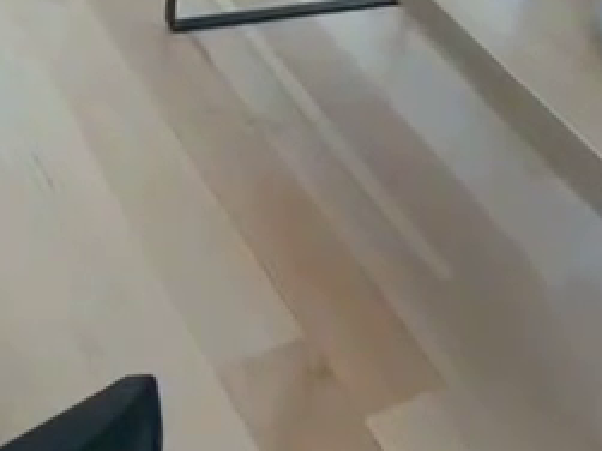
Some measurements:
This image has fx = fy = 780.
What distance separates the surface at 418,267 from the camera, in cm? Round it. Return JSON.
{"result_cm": 40}
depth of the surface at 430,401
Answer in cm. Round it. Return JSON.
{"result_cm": 34}
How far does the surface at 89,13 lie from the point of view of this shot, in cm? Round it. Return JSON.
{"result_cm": 51}
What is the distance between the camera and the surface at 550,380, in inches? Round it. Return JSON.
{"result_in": 14}
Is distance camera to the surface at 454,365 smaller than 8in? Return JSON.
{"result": false}
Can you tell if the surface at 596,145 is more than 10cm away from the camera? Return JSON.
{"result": true}
